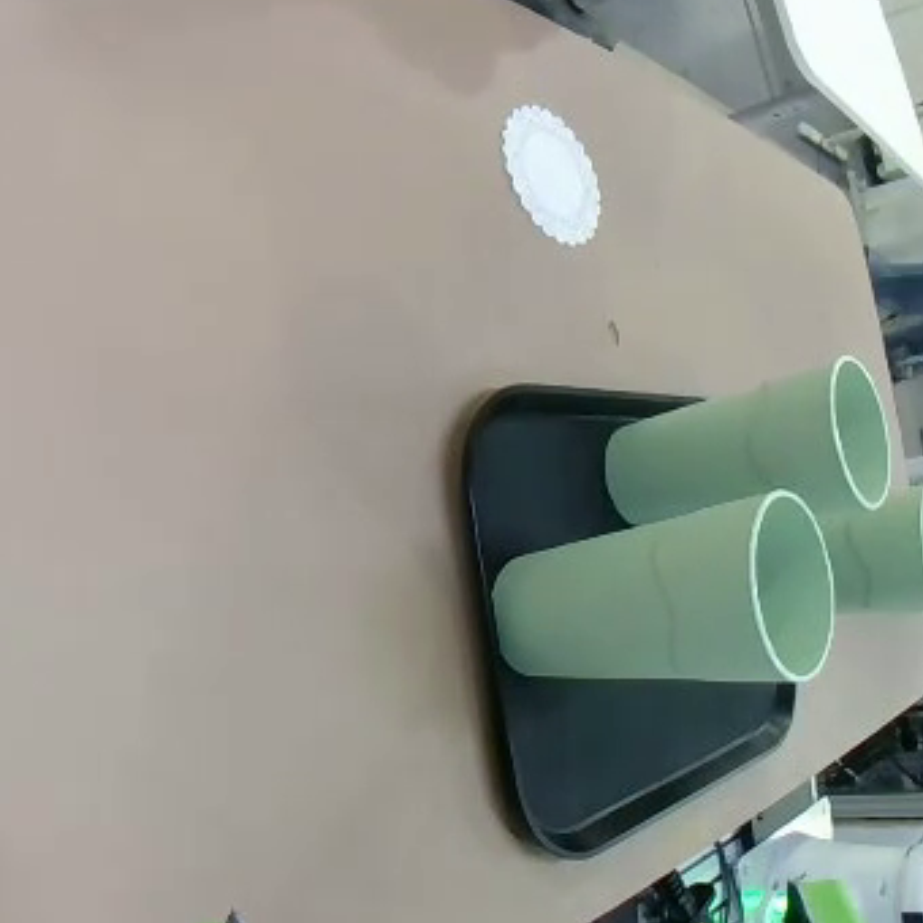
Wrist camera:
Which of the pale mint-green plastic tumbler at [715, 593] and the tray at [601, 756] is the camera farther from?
The tray
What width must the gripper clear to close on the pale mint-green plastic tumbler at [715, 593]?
0.071 metres
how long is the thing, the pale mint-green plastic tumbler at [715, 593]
0.169 metres
